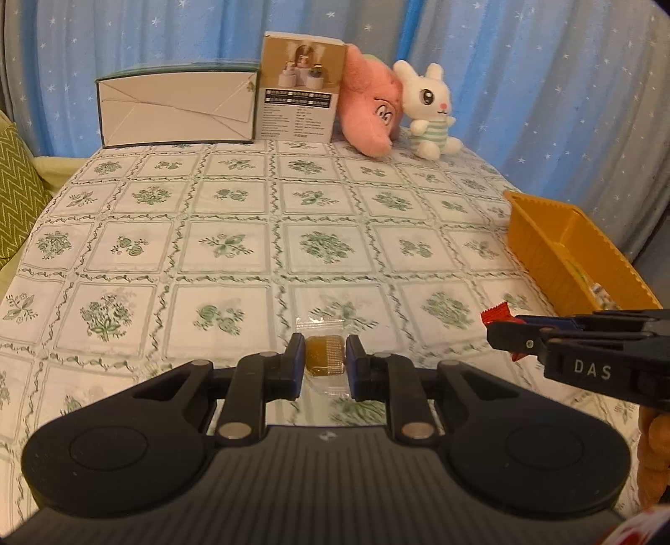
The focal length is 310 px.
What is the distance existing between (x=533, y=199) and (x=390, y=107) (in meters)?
0.290

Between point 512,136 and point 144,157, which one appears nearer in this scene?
point 144,157

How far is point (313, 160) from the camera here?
45.1cm

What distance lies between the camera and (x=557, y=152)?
27.70 inches

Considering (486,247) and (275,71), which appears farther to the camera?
(275,71)

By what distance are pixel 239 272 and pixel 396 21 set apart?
64.0 centimetres

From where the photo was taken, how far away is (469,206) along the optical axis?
42.8 cm

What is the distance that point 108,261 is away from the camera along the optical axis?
9.62 inches

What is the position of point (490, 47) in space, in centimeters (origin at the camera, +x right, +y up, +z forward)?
(42.5, 56.3, 58.3)

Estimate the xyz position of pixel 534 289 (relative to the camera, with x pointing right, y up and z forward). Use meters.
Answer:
(0.251, -0.029, 0.319)

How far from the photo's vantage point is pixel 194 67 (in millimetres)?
380

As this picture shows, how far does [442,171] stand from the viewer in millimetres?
519

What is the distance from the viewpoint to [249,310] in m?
0.240

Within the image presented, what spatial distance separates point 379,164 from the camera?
47.8 centimetres

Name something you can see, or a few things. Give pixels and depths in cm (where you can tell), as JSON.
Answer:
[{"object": "clear wrapper", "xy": [324, 356]}, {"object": "flat white box", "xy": [176, 109], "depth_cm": 40.0}, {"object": "white bunny toy", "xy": [429, 112], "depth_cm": 48.1}, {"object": "white cloth", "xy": [235, 201], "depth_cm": 33.6}, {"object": "pink plush toy", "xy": [369, 112], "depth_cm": 47.9}, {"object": "tall brown box", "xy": [300, 97], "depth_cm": 45.1}]

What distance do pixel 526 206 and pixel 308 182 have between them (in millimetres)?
303

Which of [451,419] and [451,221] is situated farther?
[451,221]

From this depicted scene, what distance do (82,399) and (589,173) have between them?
1315 mm
